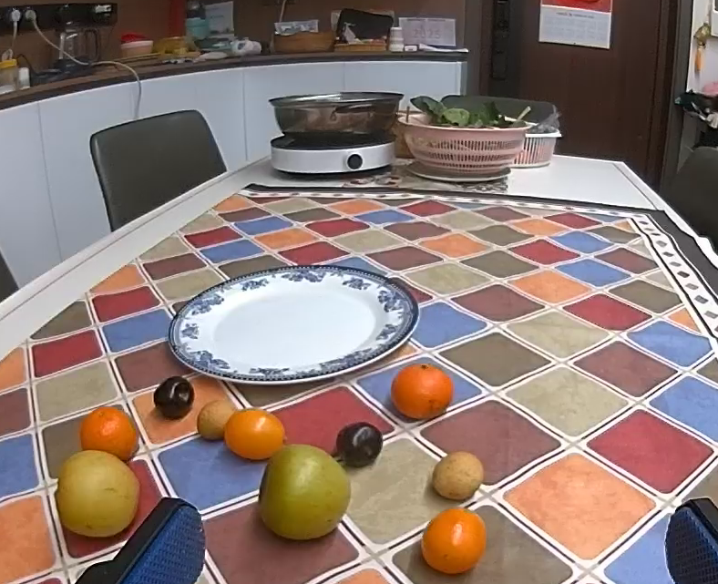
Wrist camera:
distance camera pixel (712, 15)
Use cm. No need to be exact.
185 cm
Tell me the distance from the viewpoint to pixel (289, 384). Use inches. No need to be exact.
16 in
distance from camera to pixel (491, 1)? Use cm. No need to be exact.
224 cm
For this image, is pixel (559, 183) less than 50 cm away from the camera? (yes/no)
no
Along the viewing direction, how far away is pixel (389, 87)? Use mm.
2086 mm
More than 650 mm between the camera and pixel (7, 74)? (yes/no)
yes
